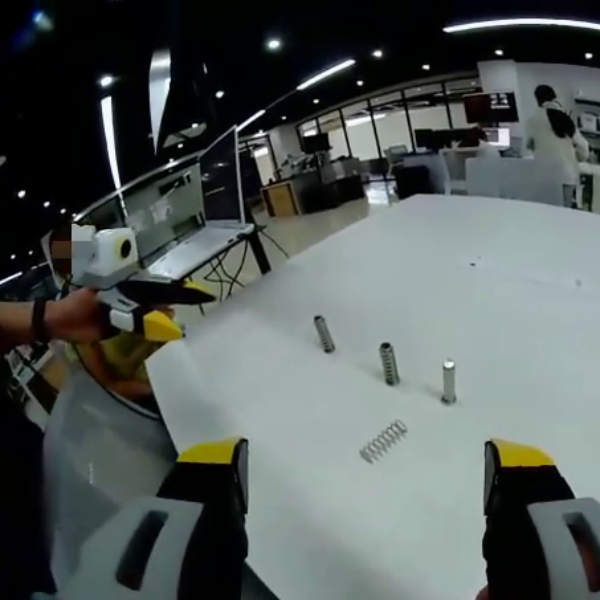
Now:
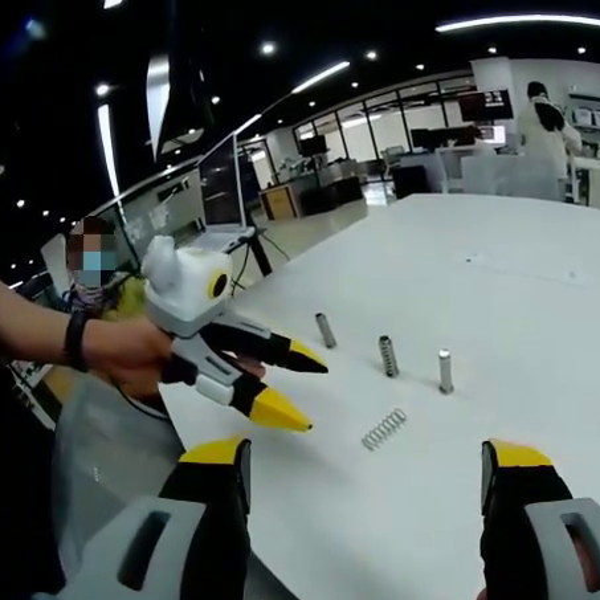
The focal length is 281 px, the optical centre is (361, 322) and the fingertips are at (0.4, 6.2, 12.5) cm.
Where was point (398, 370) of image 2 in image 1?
[398, 378]
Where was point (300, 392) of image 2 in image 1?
[297, 399]
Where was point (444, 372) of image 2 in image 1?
[447, 383]
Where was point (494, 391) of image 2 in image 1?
[497, 401]
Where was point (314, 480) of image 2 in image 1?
[311, 490]
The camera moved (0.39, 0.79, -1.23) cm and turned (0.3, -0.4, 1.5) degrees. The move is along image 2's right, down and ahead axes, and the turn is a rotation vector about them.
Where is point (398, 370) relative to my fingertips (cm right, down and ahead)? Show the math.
Match in image 1: (398, 378)
Lens distortion: small
With the camera's turn undone = (398, 378) rotated by (-0.3, 0.4, -1.5) degrees = (402, 379)
Parallax in y = 379 - 370 = 9 px, too small to triangulate
Depth ≈ 34.3 cm
Right of the camera = (x - centre x) · depth / focal length = (398 - 361) · 34.3 / 281 = 4.5 cm
Down from the camera = (y - centre y) · depth / focal length = (370 - 322) · 34.3 / 281 = 5.9 cm
From the fingertips = (right, down, depth) - fingertips = (4.5, 5.9, 34.3) - (0.4, 6.2, 12.5) = (4.1, -0.3, 21.8) cm
Would closing now pinch that exact spot? no
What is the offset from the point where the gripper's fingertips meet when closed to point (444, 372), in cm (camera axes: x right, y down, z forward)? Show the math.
Match in image 1: (447, 383)
Lens distortion: small
With the camera's turn undone = (447, 383) rotated by (-0.3, 0.4, -1.5) degrees = (451, 382)
Parallax in y = 382 - 372 = 10 px
Pixels from centre = 382 - 322 = 60 px
Depth = (focal length · move down - pixels from centre · move ahead) / parallax = (281 · 0.79 - 60 · (-1.23)) / 10 = (221.99 - (-73.8)) / 10 = 295.79 / 10 = 29.6 cm
Right of the camera ≈ 9.1 cm
Down from the camera ≈ 5.5 cm
From the fingertips = (right, down, depth) - fingertips = (9.1, 5.5, 29.6) - (0.4, 6.2, 12.5) = (8.7, -0.7, 17.1) cm
Would closing now pinch that exact spot? no
